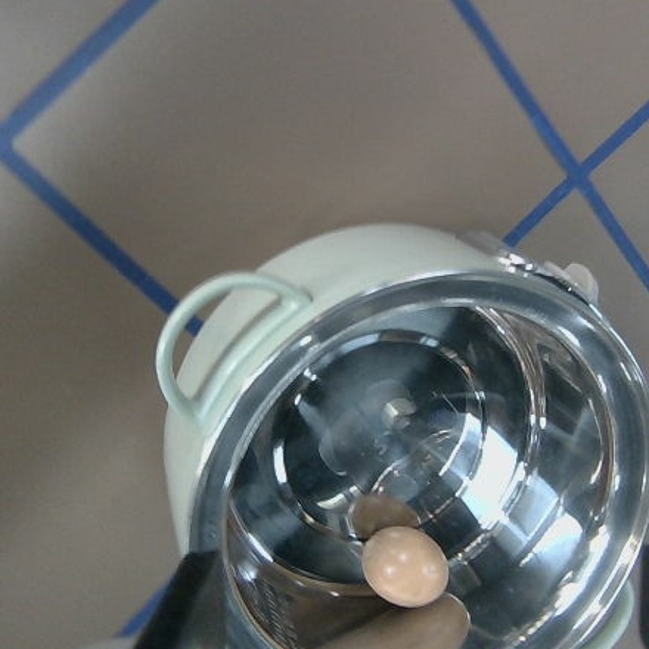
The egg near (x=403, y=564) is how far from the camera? 37.1 centimeters
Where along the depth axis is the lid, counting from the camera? 42.7 centimeters
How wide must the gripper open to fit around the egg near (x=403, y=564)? 4.7 centimeters
